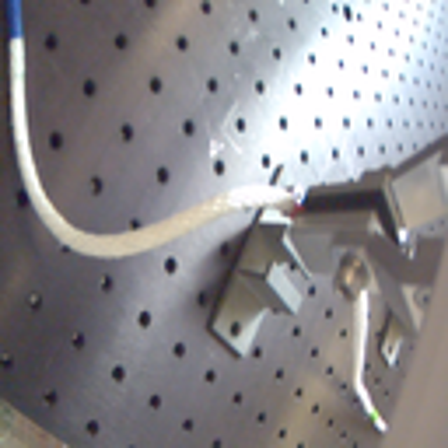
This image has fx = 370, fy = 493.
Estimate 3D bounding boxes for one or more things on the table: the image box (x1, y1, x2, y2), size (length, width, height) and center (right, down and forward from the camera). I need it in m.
1. metal bracket: [210, 210, 301, 357]; [0.067, 0.036, 0.029]; [0.025, 0.025, 0.206] m

